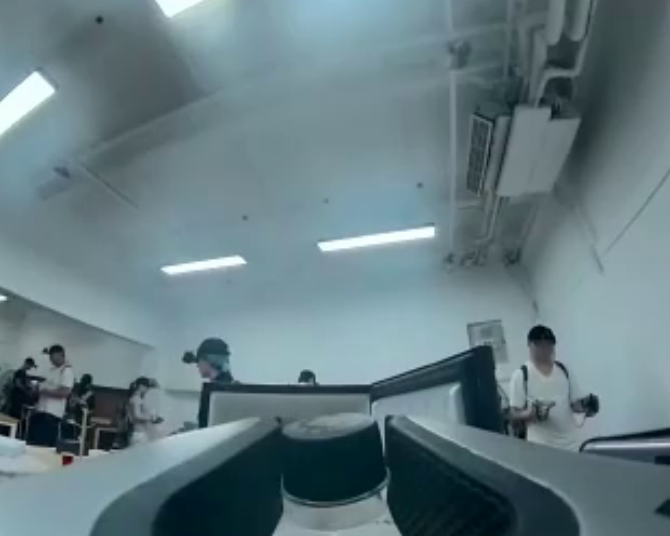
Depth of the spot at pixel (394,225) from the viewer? 4.2 m
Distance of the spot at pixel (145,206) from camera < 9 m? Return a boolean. true
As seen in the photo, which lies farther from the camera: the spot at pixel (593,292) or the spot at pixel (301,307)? the spot at pixel (301,307)
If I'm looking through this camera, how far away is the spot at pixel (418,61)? 2.2 m
